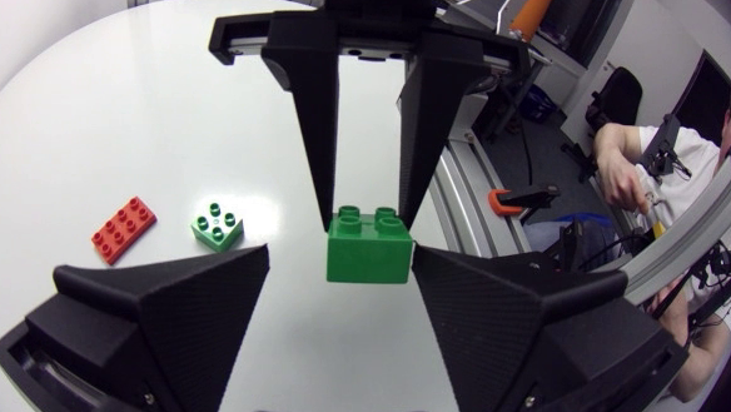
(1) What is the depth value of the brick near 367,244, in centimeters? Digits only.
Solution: 10
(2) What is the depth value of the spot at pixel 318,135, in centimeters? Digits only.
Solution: 11
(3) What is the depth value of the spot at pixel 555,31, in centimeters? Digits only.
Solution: 199
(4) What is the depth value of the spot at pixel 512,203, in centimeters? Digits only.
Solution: 27
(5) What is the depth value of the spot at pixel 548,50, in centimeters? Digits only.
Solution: 209
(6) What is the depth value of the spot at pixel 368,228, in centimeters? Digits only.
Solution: 11
